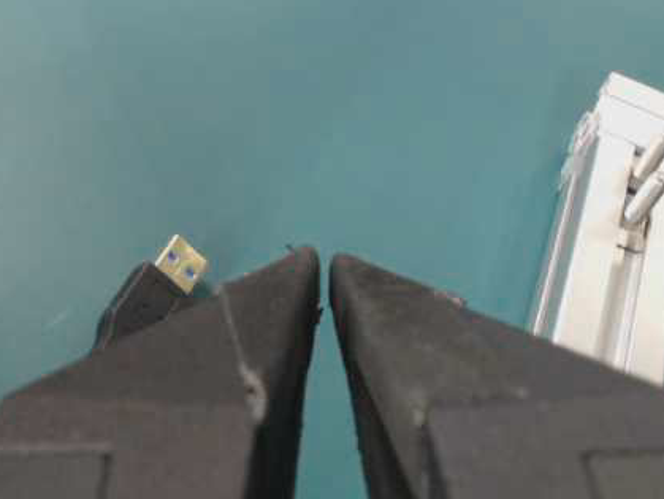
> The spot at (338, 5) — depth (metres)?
The depth is 0.353 m.
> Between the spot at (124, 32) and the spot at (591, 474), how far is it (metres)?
Close to 0.274 m.
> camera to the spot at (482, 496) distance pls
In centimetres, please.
Somewhere near 7.0 cm.
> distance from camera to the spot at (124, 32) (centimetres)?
It's roughly 31.9 cm from the lens.
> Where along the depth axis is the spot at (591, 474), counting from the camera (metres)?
The spot at (591, 474) sits about 0.071 m away.
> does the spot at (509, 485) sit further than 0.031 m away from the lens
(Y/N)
Y.
